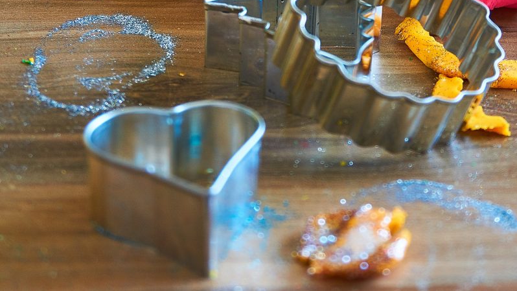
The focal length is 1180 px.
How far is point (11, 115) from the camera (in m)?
0.46
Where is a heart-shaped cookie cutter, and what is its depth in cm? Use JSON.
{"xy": [175, 176], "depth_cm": 42.8}
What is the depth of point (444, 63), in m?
0.51
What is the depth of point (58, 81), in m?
0.49
